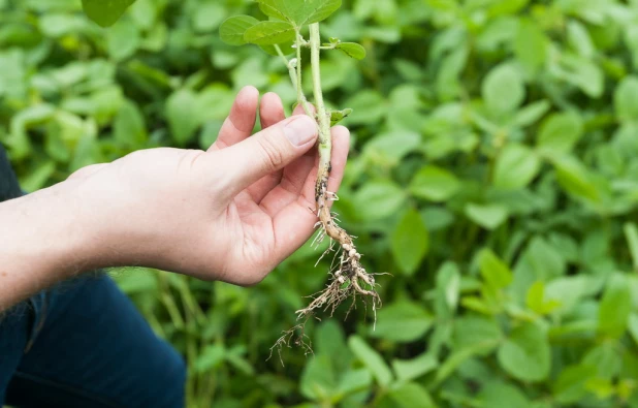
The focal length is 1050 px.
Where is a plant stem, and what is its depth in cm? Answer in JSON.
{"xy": [320, 99], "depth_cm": 64.8}
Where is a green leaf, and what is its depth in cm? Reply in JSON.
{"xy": [410, 242], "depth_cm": 100.4}
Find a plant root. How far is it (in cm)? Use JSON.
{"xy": [346, 264], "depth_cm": 66.5}
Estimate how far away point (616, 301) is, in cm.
89.8
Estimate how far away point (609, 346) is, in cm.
92.1
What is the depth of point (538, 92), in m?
1.16
